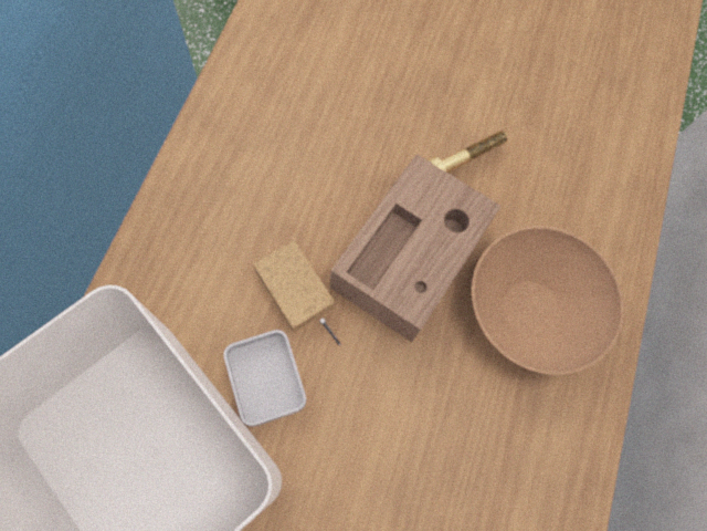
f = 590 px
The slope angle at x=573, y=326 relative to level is 38 degrees.
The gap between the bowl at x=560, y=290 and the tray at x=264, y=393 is 18.0 centimeters.
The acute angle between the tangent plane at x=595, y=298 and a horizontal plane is 47 degrees.
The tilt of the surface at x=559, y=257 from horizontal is 45 degrees.
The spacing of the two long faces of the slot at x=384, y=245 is 3.2 centimeters.
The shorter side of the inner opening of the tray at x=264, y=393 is 5.9 centimeters.
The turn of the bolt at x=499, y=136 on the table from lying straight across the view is 30 degrees.
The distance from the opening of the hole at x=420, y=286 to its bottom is 1.1 centimeters.
